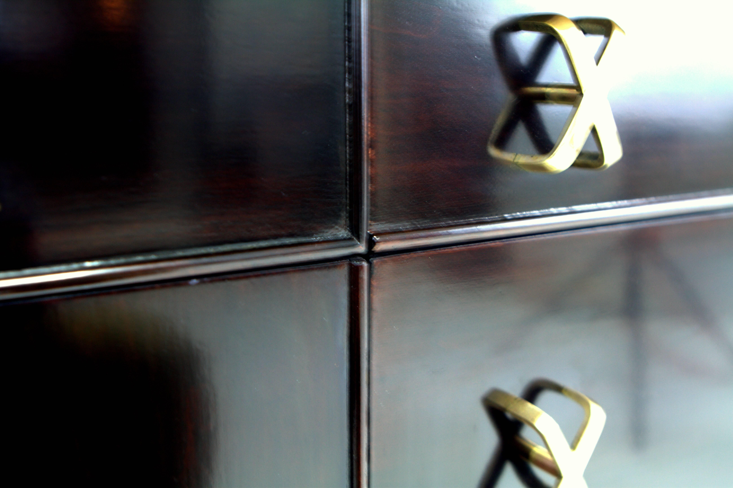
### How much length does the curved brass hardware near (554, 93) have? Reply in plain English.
Best guess, 70 millimeters.

